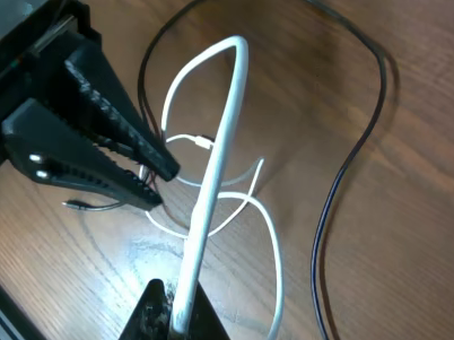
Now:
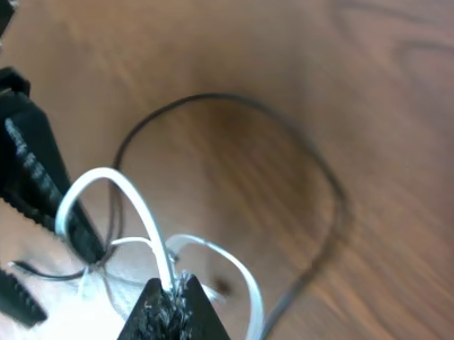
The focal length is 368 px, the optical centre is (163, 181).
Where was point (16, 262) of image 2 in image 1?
[68, 202]
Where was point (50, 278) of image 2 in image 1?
[104, 208]
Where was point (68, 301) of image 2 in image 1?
[128, 225]
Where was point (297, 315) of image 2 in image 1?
[354, 183]
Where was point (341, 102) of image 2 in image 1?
out of view
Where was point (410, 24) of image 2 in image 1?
out of view
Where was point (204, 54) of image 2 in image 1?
out of view
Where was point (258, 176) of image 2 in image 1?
[287, 59]
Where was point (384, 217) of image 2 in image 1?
[428, 65]
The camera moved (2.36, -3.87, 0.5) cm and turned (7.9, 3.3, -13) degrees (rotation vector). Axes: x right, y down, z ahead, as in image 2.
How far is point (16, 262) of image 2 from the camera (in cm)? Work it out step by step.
In image 1: (68, 202)
Lens distortion: small
With the camera's turn undone = (68, 202) rotated by (-7.9, -3.3, 13) degrees = (35, 229)
Shift in y = 229 - 262 = -33 px
Pixels from centre = 229 - 181 = 48 px
Depth = (focal length * move down - pixels from centre * move ahead) / shift = (368 * (-3.87) - 48 * 0.5) / (-33) = (-1424.16 - 24) / (-33) = -1448.16 / (-33) = 43.9 cm
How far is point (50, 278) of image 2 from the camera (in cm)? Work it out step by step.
In image 1: (104, 208)
Lens distortion: small
With the camera's turn undone = (104, 208) rotated by (-7.9, -3.3, 13) degrees = (70, 243)
Shift in y = 243 - 278 = -35 px
Pixels from centre = 243 - 181 = 62 px
Depth = (focal length * move down - pixels from centre * move ahead) / shift = (368 * (-3.87) - 62 * 0.5) / (-35) = (-1424.16 - 31) / (-35) = -1455.16 / (-35) = 41.6 cm
